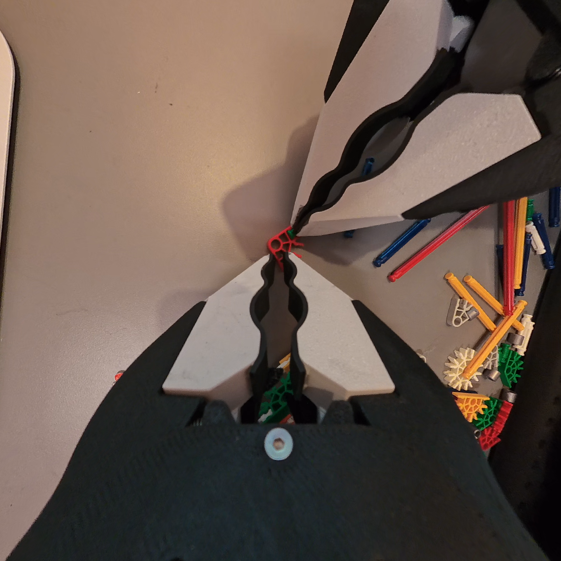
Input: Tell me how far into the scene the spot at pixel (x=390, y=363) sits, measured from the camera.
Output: Roughly 7.0 centimetres.
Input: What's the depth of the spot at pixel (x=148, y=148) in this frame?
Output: The camera is 13.1 centimetres from the spot at pixel (x=148, y=148).
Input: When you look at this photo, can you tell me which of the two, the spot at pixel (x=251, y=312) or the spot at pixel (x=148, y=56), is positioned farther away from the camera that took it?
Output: It would be the spot at pixel (x=148, y=56).
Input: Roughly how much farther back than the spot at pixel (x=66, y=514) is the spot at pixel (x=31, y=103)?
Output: About 7.3 centimetres further away.
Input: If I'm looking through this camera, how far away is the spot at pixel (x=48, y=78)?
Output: The camera is 11.6 centimetres from the spot at pixel (x=48, y=78).
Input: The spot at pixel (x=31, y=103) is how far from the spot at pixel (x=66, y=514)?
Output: About 17.1 centimetres.
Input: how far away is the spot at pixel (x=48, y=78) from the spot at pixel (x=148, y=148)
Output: It's about 5.1 centimetres.
